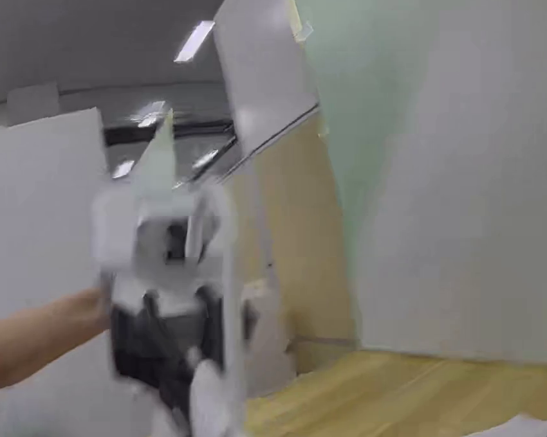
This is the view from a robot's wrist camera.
[INFO] sensor-to-pixel (49, 429) distance: 1.22 meters.
[INFO] depth to pixel (0, 88): 4.93 meters.
[INFO] pixel (20, 87) distance to camera: 5.19 meters.
[INFO] camera-to-pixel (98, 349) distance: 1.44 meters.
